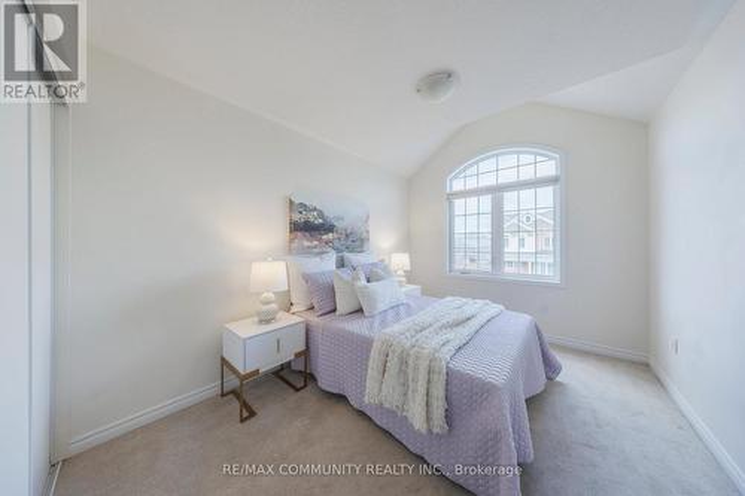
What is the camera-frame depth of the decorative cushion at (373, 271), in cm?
280.0
